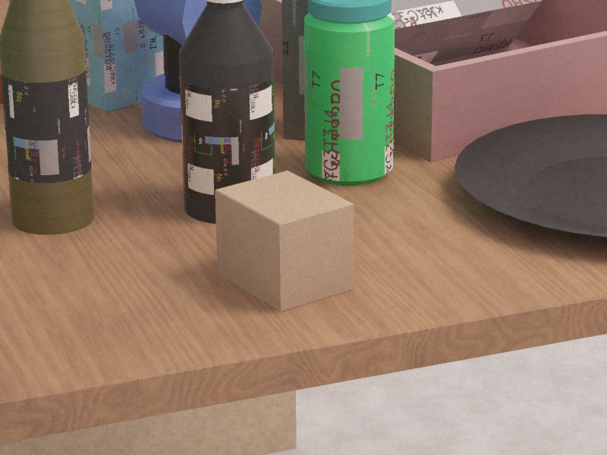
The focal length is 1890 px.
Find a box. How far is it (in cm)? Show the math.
Position in the image: (284, 240)
Edge pixels: (216, 243), (353, 239)
Apparent size = sqrt((353 - 216)**2 + (243 - 239)**2) = 137 px
Real size ~ 9.6 cm
Depth = focal length * real size / apparent size = 1890 * 9.6 / 137 = 132.4 cm
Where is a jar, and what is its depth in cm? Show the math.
Position in the image: (349, 90)
Edge pixels: (305, 92), (393, 92)
Apparent size = 393 - 305 = 88 px
Real size ~ 6.6 cm
Depth = focal length * real size / apparent size = 1890 * 6.6 / 88 = 141.8 cm
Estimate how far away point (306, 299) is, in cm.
124.7
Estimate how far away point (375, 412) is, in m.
2.944
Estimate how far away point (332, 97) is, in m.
1.412
